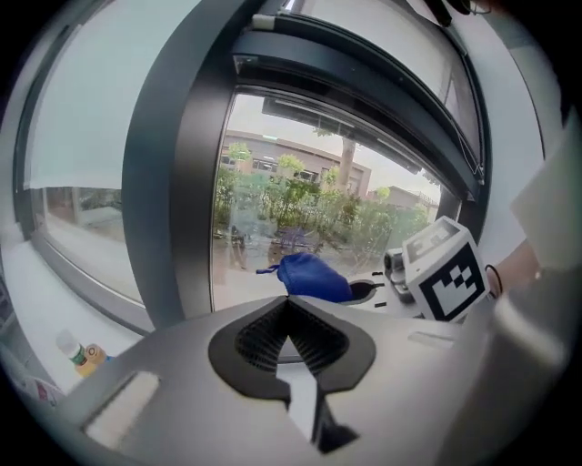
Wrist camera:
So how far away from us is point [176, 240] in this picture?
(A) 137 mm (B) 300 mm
(A)
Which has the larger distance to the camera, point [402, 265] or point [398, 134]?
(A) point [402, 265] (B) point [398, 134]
(B)
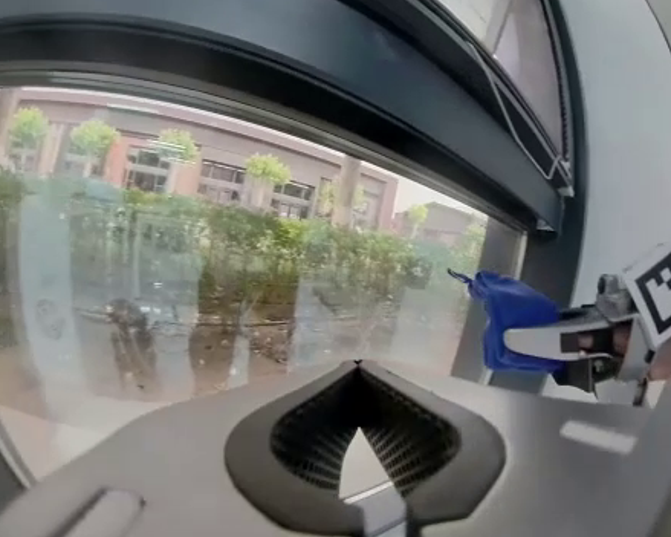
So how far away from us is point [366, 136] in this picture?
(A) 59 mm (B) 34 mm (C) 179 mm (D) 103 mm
(C)
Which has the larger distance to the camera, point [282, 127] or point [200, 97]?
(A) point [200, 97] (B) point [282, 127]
(B)
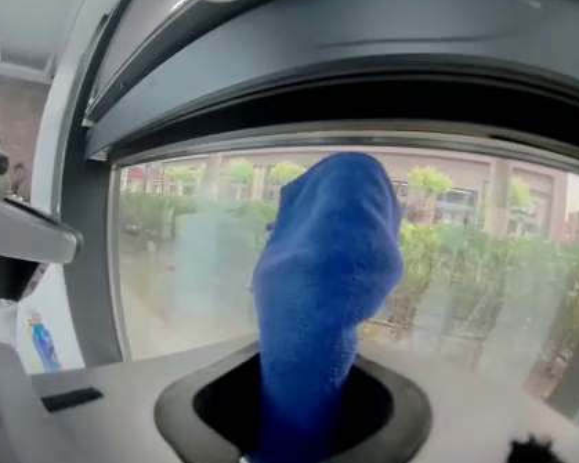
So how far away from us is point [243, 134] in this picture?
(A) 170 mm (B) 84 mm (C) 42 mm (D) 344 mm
(A)
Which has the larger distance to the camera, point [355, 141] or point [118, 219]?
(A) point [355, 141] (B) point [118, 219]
(B)
